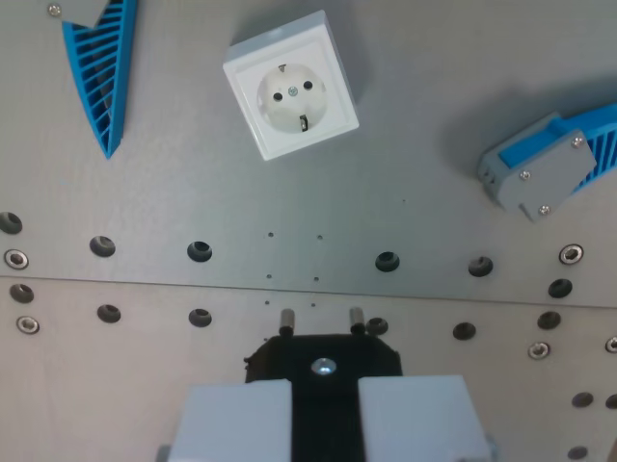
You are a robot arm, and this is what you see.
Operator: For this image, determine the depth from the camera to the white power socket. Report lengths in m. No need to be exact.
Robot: 0.34 metres
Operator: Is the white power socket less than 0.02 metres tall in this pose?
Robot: no
